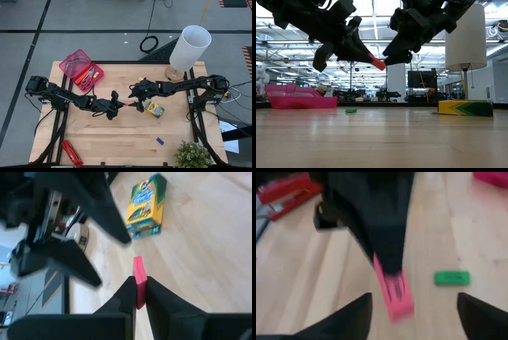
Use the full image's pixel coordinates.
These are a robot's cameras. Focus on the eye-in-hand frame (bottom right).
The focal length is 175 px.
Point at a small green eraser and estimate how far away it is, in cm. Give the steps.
Position in the image: (452, 277)
Edge pixels: (434, 278), (469, 278)
Size in the image = 469 - 434 = 35 px
Physical size ~ 4.8 cm
Depth = focal length * physical size / size in the image = 175 * 4.8 / 35 = 24.0 cm
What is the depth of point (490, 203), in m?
0.314
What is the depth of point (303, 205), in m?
0.435
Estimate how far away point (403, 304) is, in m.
0.119
